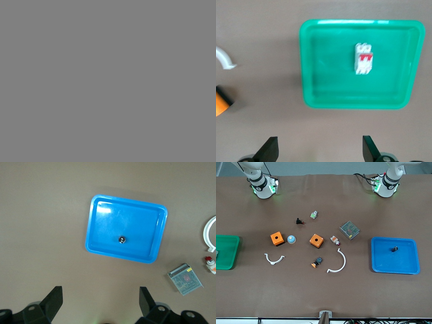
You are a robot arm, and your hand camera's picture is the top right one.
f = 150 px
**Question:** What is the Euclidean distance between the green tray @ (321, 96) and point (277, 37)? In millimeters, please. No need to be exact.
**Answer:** 226

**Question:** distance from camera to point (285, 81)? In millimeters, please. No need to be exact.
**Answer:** 476

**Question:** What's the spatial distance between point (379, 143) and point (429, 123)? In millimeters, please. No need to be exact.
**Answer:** 194

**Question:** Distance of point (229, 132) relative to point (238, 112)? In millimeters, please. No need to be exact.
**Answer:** 107

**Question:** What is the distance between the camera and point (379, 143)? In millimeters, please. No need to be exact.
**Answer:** 545

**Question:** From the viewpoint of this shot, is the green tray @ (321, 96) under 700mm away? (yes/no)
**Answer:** yes

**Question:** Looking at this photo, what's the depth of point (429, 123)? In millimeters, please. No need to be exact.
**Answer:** 499

